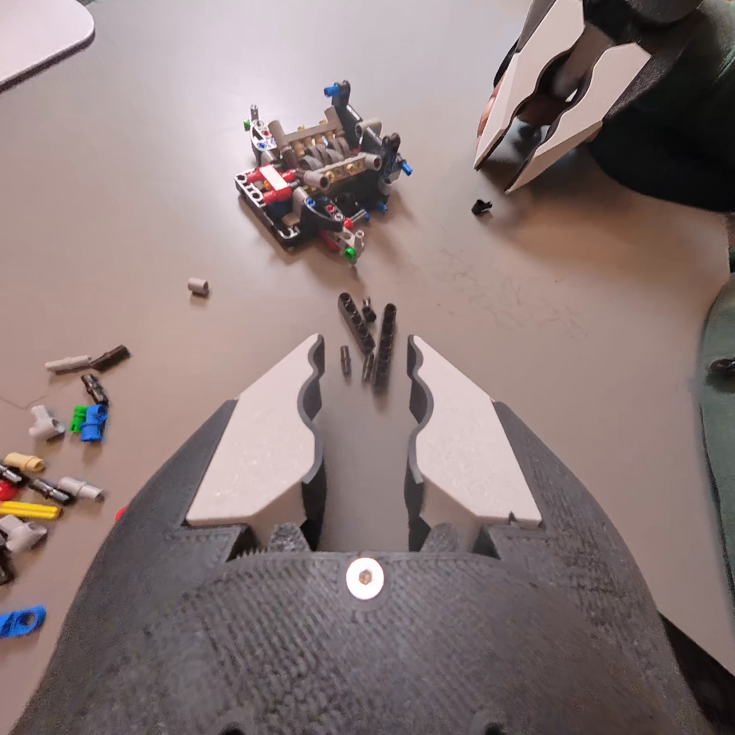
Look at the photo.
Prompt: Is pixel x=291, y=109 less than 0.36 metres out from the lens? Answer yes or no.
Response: Yes.

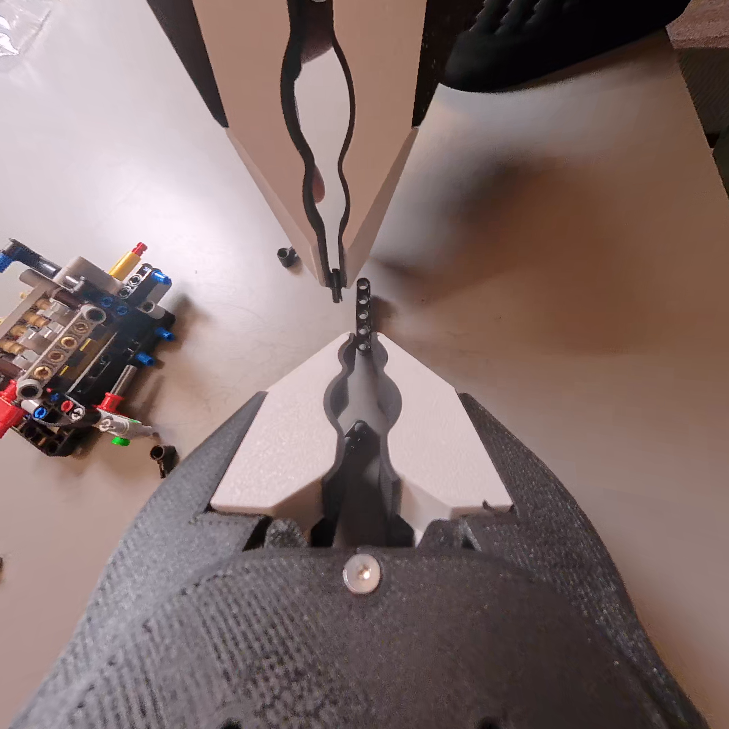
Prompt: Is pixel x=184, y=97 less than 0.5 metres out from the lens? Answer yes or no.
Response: Yes.

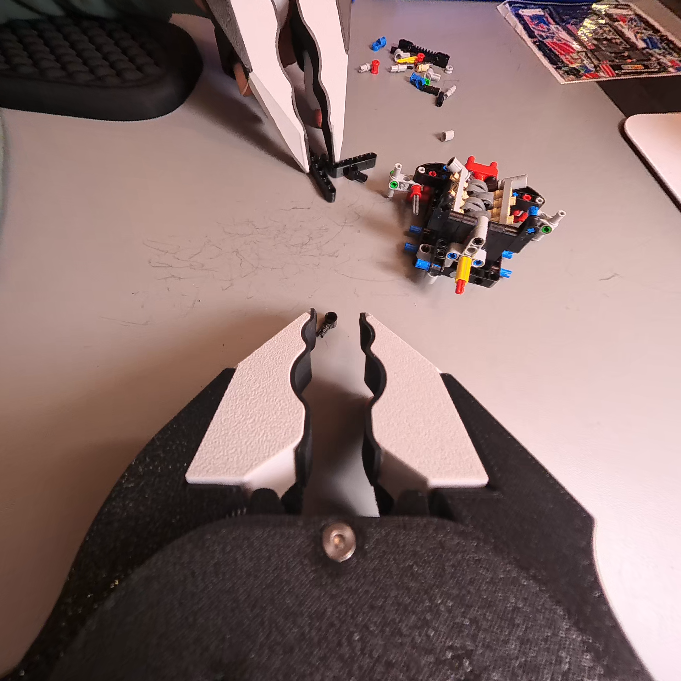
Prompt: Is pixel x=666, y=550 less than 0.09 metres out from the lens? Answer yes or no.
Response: No.

